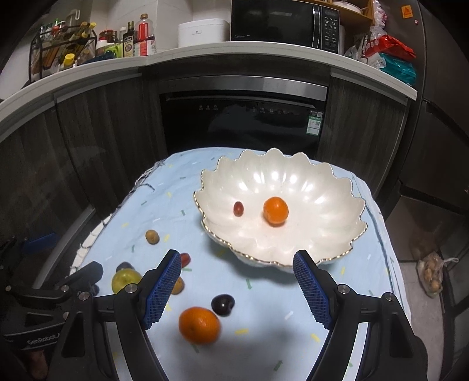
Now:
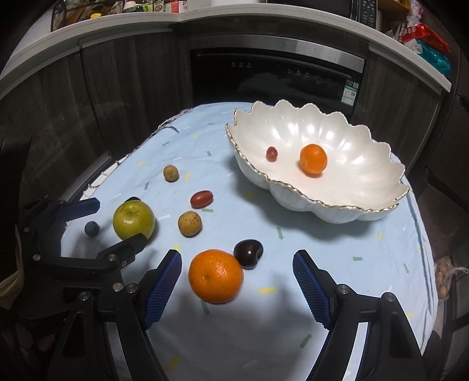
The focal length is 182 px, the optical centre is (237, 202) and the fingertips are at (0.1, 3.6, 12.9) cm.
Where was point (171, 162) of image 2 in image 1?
[151, 224]
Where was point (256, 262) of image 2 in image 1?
[230, 311]
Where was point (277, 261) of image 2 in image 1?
[248, 308]
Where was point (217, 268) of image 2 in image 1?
[199, 322]
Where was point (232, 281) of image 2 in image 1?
[211, 330]
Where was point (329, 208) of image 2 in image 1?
[283, 268]
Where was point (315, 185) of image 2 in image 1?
[278, 235]
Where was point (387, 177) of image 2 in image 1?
[348, 214]
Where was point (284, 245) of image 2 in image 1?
[253, 294]
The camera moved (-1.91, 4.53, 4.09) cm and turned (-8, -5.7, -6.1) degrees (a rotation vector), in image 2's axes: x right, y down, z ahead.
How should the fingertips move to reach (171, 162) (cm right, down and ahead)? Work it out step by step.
In image 1: (151, 224)
Lens distortion: too large to triangulate
Estimated depth: about 27.3 cm
Right of the camera: about -10.5 cm
Down from the camera: about -6.5 cm
From the fingertips = (right, down, depth) - fingertips = (-10.5, -6.5, 27.3) - (0.1, 3.6, 12.9) = (-10.6, -10.1, 14.4) cm
Between the fingers? no
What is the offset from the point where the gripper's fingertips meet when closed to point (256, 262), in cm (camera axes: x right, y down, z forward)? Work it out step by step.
In image 1: (230, 311)
Lens distortion: too large to triangulate
Estimated depth: about 16.1 cm
Right of the camera: about 1.8 cm
Down from the camera: about 5.5 cm
From the fingertips = (right, down, depth) - fingertips = (1.8, 5.5, 16.1) - (0.1, 3.6, 12.9) = (1.7, 1.9, 3.2) cm
Between the fingers? no
